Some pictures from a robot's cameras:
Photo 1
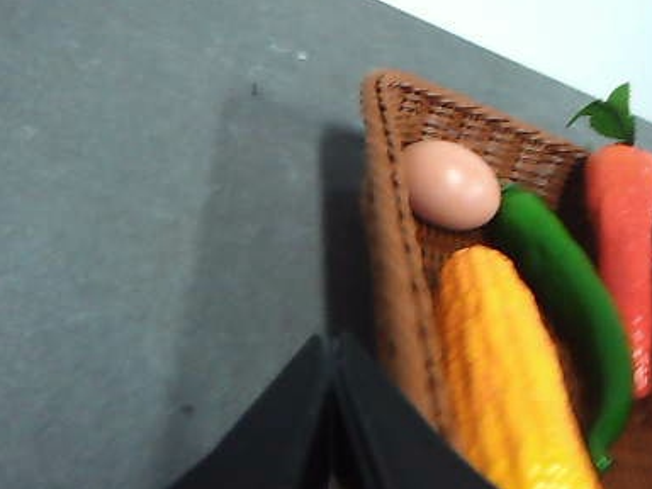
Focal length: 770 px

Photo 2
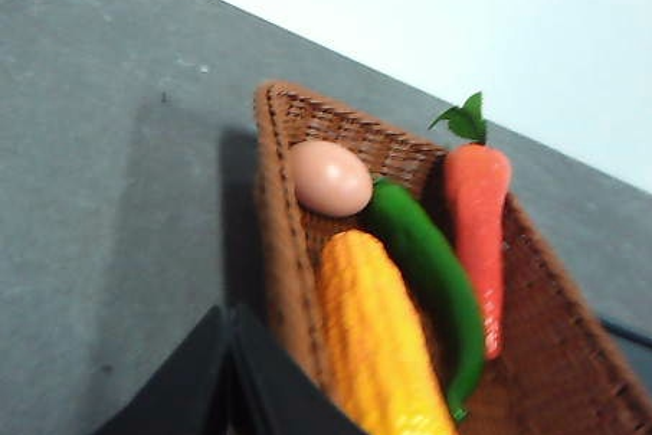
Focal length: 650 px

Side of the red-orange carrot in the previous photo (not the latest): right.
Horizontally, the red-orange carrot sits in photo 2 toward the right.
